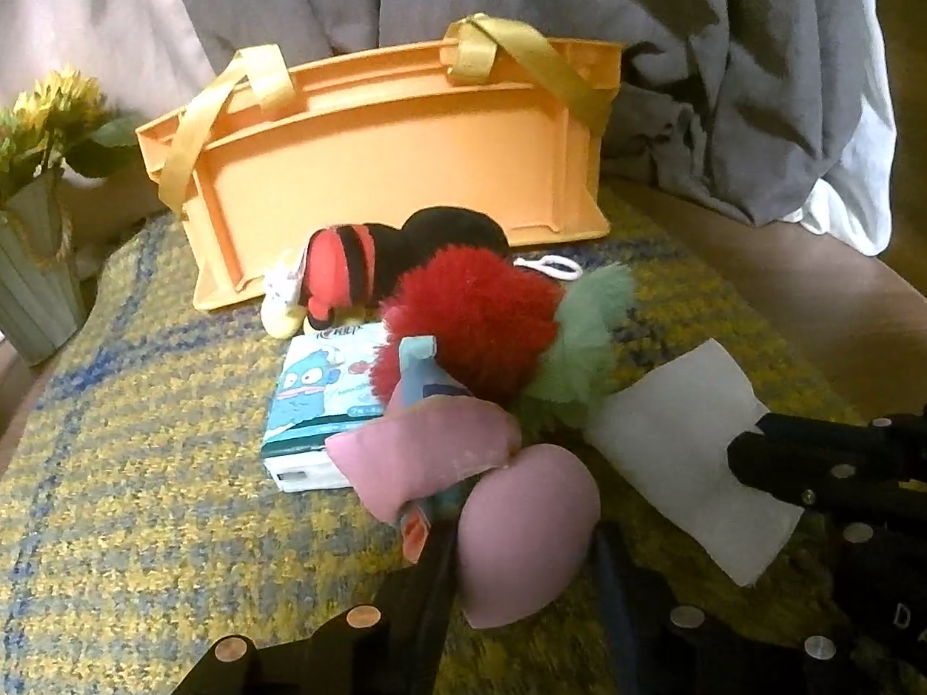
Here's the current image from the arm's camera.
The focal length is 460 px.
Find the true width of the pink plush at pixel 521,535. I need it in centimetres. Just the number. 3.3
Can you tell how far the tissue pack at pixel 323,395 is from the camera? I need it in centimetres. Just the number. 15.5
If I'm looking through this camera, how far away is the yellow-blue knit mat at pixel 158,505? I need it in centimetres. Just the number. 14.9
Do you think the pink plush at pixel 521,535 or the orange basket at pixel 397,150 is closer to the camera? pink plush
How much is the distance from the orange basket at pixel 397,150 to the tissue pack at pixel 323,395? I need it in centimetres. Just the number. 15.5
